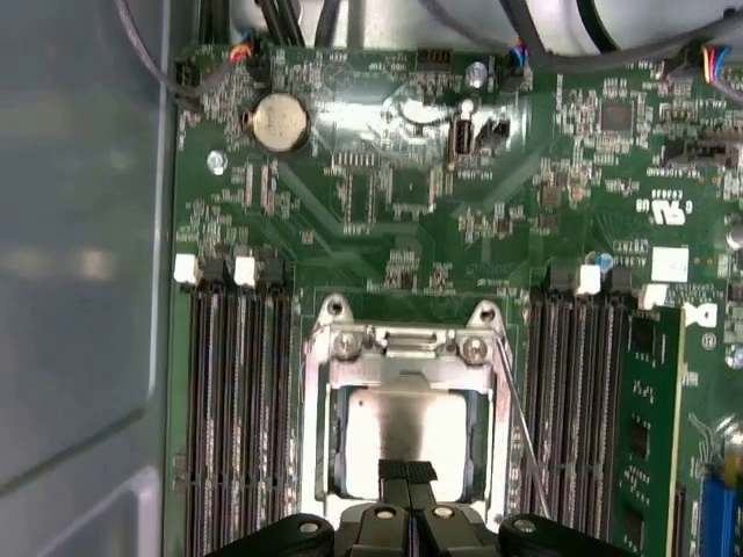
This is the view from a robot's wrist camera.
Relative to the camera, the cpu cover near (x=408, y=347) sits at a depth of 16.4 cm.
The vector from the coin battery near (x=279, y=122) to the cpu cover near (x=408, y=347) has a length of 9.3 cm.
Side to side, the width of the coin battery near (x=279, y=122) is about 2.1 cm.
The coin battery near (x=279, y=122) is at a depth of 16.4 cm.
